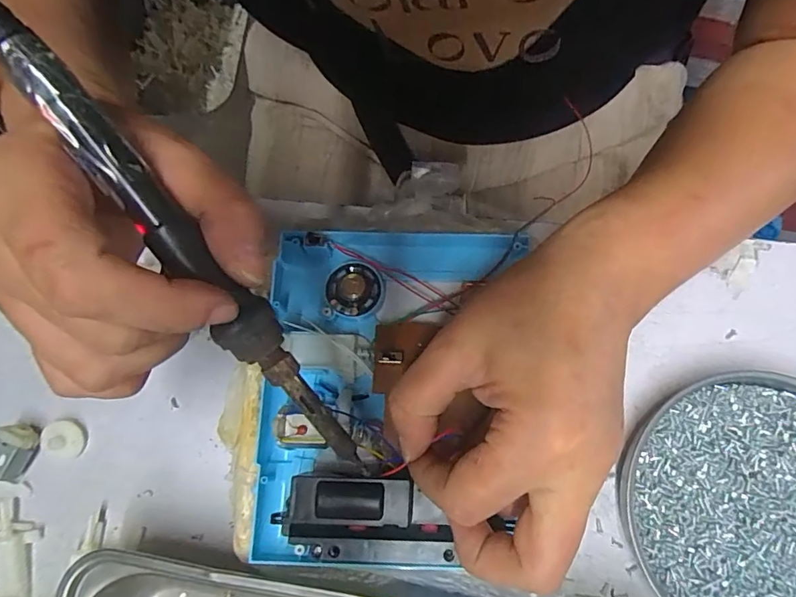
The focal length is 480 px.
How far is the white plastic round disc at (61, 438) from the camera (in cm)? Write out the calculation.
Opposite edges: (40, 438), (87, 438)
Actual size: about 2.7 cm
Size in the image = 87 - 40 = 47 px
Depth = focal length * actual size / size in the image = 480 * 2.7 / 47 = 27.6 cm
